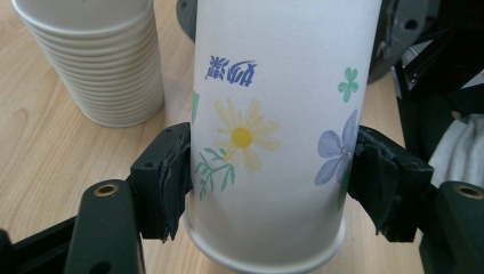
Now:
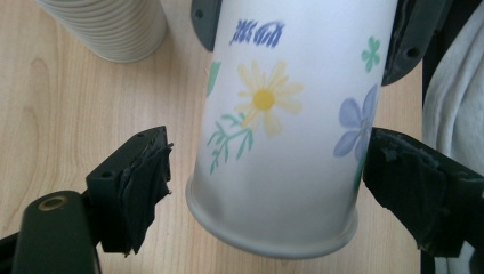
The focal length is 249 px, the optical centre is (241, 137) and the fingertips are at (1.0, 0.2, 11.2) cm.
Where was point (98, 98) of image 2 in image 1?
[69, 157]
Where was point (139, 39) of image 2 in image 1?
[132, 103]
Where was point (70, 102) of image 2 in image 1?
[35, 156]
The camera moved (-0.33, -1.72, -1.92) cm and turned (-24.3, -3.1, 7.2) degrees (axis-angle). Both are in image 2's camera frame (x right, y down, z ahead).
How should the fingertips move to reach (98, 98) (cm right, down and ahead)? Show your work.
In image 1: (69, 157)
Lens distortion: small
Corrected for the turn = (69, 157) rotated by (24.3, 3.1, -7.2) degrees = (79, 71)
Parallax in y = 71 − 98 = -27 px
Pixels from centre = 71 − 137 = -66 px
Depth = (focal length × move down − pixels from centre × move ahead) ÷ parallax = (249 × (-1.72) − (-66) × (-1.92)) ÷ (-27) = (-428.28 − 126.72) ÷ (-27) = -555 ÷ (-27) = 20.6 cm
Right of the camera ≈ -12.0 cm
Down from the camera ≈ -3.2 cm
From the fingertips = (right, down, depth) − fingertips = (-12.0, -3.2, 20.6) − (1.0, 0.2, 11.2) = (-13.0, -3.4, 9.4) cm
Between the fingers? no
